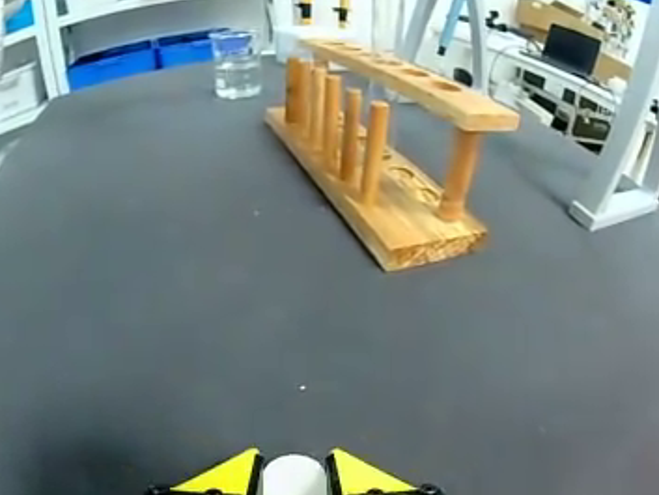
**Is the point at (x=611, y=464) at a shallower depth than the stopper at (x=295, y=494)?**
no

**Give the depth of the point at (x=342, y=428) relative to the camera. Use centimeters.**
13.0 cm

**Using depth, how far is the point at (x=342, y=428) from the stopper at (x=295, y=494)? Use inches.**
1.8 in

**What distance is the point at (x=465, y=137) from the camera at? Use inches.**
7.3 in

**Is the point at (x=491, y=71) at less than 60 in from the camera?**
no

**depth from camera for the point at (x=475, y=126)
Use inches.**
6.6 in

